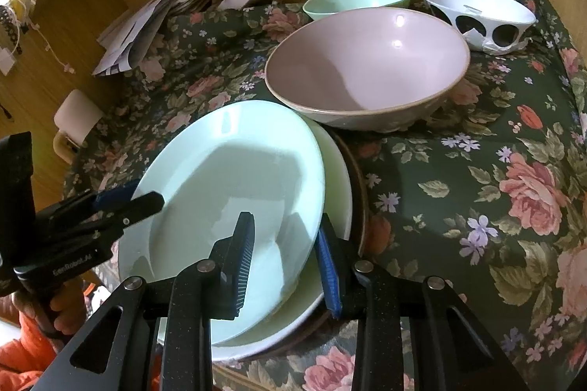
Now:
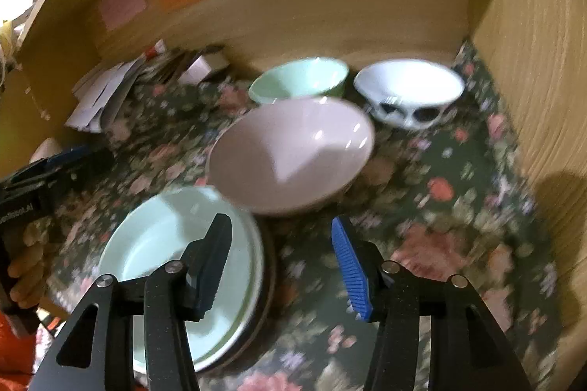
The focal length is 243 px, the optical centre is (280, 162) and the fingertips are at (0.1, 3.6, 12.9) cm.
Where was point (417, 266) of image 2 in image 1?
[526, 200]
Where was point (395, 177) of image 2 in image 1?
[482, 99]
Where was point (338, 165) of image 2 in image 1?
[425, 77]
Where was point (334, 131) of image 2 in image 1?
[414, 40]
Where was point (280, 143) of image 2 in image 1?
[349, 55]
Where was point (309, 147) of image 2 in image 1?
[386, 58]
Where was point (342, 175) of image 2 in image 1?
[432, 87]
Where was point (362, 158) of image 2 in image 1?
[457, 68]
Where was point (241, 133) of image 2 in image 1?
[301, 42]
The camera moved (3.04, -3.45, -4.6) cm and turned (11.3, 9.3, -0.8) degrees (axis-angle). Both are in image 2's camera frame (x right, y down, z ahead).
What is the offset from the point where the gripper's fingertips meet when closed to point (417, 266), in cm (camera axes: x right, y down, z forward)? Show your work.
Match in image 1: (526, 200)
Lens distortion: too large to triangulate
Depth ~ 15.1 cm
Right of the camera ~ 10.4 cm
Down from the camera ~ 7.9 cm
From the fingertips = (right, down, depth) - fingertips = (10.4, 7.9, 15.1) - (0.1, 3.6, 12.9) = (10.3, 4.3, 2.2) cm
Between the fingers? no
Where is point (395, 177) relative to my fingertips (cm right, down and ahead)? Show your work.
Match in image 1: (482, 99)
Lens distortion: too large to triangulate
Depth ~ 22.6 cm
Right of the camera ~ 11.6 cm
Down from the camera ~ 1.5 cm
From the fingertips = (right, down, depth) - fingertips = (11.6, 1.5, 22.6) - (0.1, 3.6, 12.9) = (11.5, -2.1, 9.7) cm
Between the fingers? no
